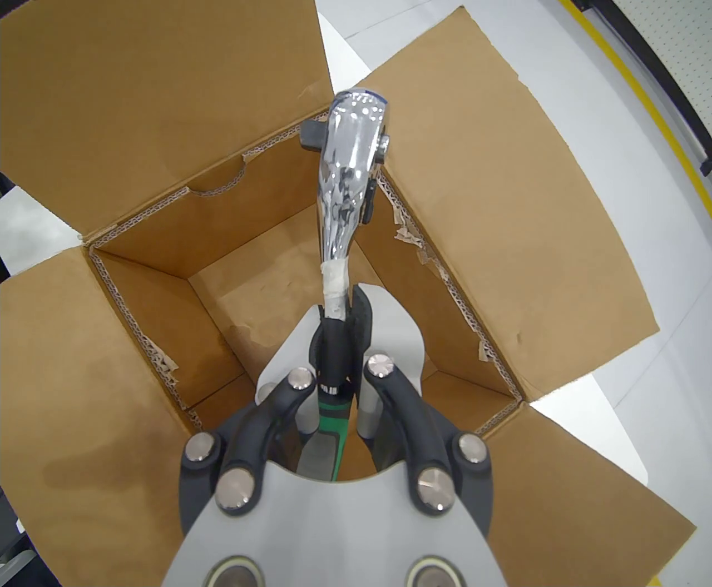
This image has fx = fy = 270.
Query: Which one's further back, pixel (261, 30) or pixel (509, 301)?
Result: My answer is pixel (509, 301).
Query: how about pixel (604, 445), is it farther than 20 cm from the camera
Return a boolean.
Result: True
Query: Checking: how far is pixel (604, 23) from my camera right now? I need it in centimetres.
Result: Estimated at 126.8 cm.
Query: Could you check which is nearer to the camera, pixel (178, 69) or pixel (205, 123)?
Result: Pixel (178, 69), by the look of it.
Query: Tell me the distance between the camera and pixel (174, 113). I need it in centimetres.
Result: Maybe 17.2 cm.
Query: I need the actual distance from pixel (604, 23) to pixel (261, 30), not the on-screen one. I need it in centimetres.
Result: It's about 230.6 cm.
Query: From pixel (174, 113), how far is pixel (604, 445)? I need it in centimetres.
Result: Estimated: 67.0 cm.
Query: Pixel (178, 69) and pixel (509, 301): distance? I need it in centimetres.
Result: Straight line: 28.1 cm.
